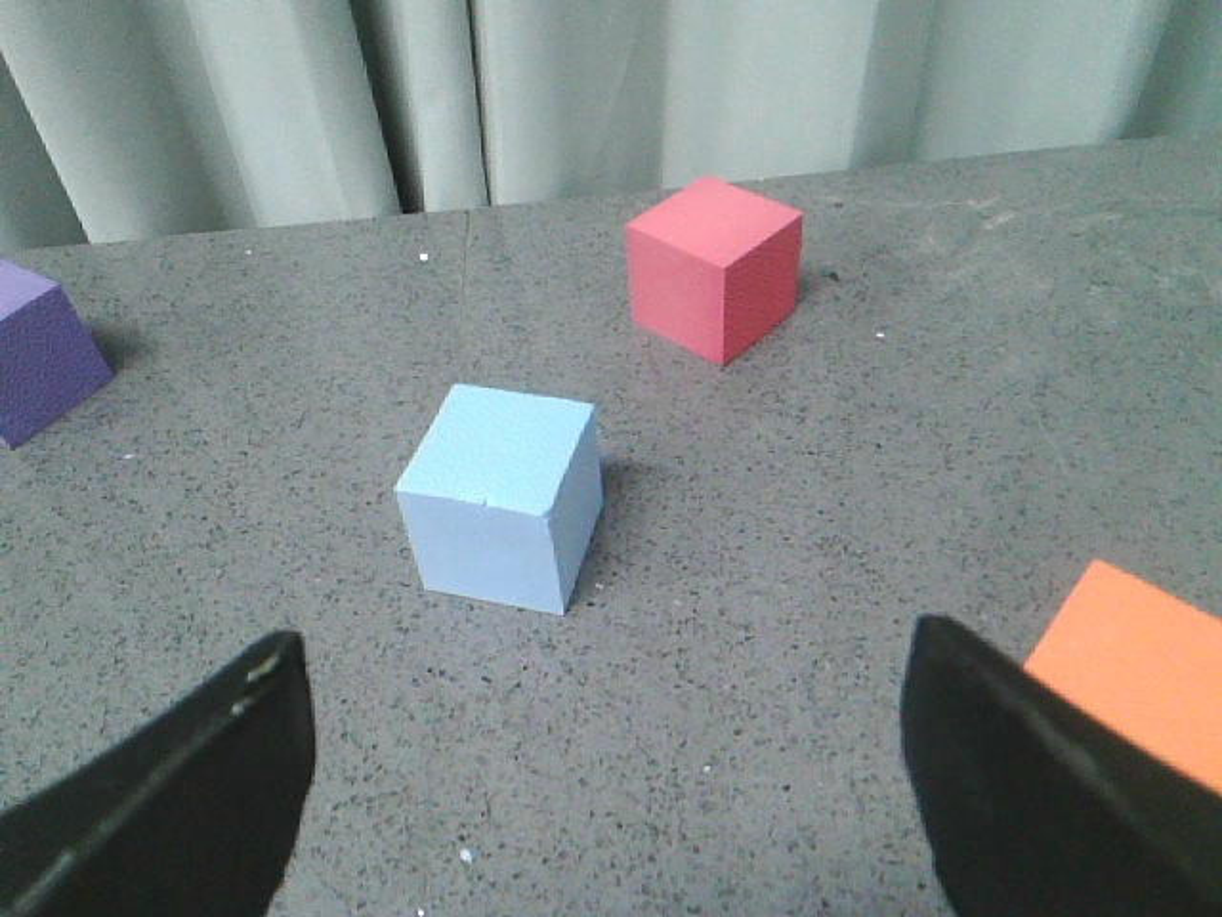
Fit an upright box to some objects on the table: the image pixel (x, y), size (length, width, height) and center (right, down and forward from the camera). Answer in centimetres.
1. light blue cube: [501, 499], [6.1, 5.9, 6.1], [-3.9, 1.8, 37.1] cm

